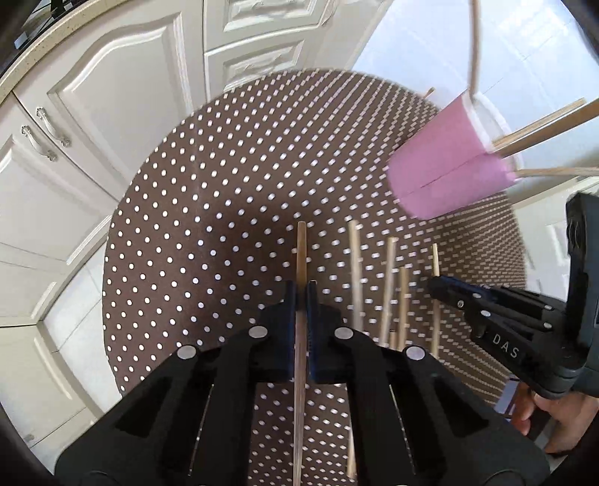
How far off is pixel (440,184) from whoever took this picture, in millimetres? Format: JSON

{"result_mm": 171}

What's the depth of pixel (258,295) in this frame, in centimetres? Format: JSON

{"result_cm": 15.6}

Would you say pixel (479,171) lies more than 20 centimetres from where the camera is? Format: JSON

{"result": false}

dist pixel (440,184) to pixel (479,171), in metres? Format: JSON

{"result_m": 0.042}

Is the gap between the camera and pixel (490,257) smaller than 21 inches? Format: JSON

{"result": true}

